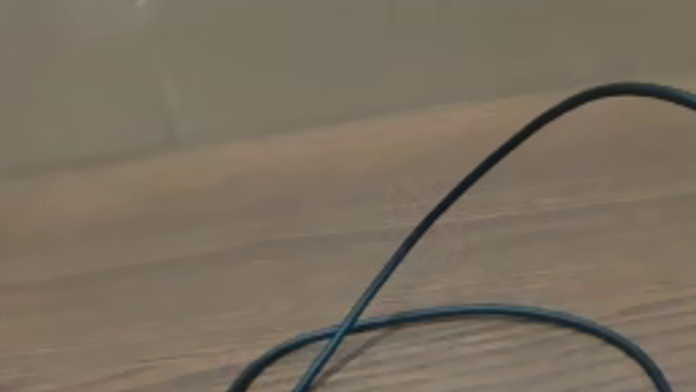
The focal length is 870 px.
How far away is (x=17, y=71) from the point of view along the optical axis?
63.8cm

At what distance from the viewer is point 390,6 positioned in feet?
1.973

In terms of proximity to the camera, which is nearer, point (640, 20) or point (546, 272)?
point (546, 272)

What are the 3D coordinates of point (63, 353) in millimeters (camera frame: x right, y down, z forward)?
(-143, 79, 450)

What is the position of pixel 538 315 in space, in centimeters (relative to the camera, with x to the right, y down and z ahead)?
(8.9, 5.5, 40.4)

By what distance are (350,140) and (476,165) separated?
10.5cm

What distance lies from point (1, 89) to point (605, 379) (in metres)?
0.484

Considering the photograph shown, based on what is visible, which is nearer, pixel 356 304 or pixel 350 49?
pixel 356 304

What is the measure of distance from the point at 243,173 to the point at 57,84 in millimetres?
163

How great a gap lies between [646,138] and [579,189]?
71 mm

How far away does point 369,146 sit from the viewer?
596 millimetres

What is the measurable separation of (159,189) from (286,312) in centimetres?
19.0

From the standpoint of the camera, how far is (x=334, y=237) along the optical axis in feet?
1.643

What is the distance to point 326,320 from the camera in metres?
0.433

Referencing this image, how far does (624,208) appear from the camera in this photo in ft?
1.539

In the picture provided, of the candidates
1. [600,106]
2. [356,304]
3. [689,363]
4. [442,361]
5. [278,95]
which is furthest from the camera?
[278,95]

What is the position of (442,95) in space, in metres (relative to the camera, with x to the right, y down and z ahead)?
(0.069, -0.074, 0.630)

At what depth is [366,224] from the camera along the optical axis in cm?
50.6

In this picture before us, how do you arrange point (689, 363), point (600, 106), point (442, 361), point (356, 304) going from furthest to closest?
point (600, 106) > point (356, 304) > point (442, 361) > point (689, 363)

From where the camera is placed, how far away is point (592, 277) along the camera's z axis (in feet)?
1.387

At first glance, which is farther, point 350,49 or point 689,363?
point 350,49

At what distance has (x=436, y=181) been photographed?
53.6 centimetres

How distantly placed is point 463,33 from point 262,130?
0.164 meters
